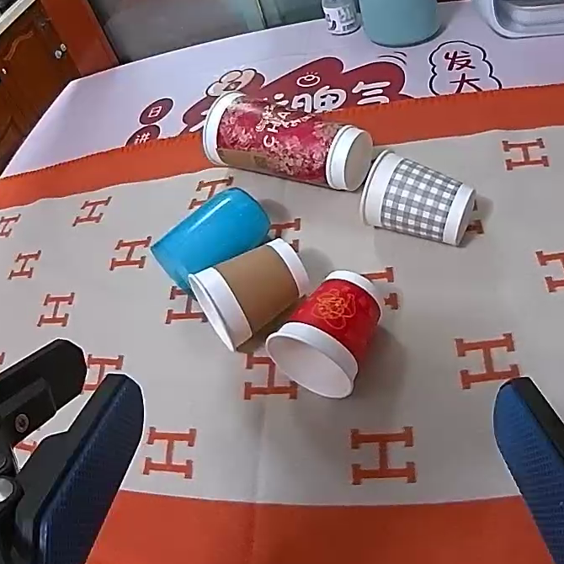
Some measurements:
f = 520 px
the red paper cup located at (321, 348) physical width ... 59 mm
